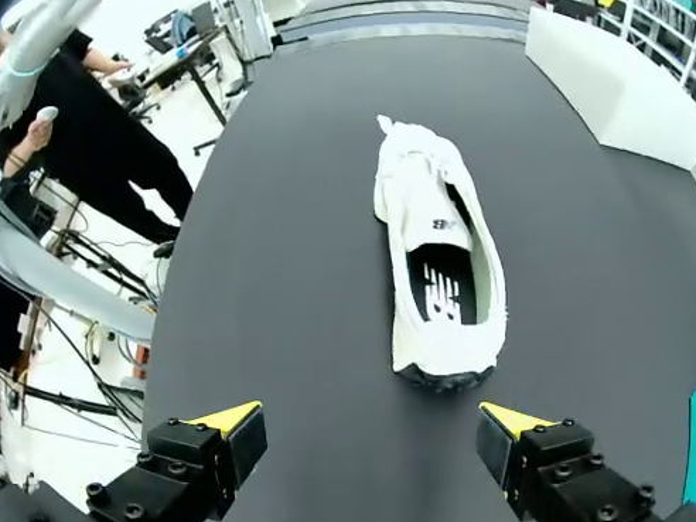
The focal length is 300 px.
Which of the spot at pixel (442, 320) and the spot at pixel (360, 215) is at the greater distance from the camera?
the spot at pixel (360, 215)
If you measured straight from the spot at pixel (316, 85) to the spot at pixel (528, 396) with a ruler, what would you get? [cm] A rough figure will do. Say it as you would aloud.
sixty-three centimetres
What depth does the camera see the spot at pixel (528, 396) at? [cm] A rough figure will do. Say it as you would aloud.
twenty-one centimetres
I'm wondering how far the spot at pixel (360, 215) is from the spot at pixel (436, 297). [cm] A rough figure will do. Say it as you would aloud.
fifteen centimetres
How far does the spot at pixel (461, 456) lie from the point of view of this shot? [cm] A rough figure will do. Say it as you would aloud.
twenty centimetres
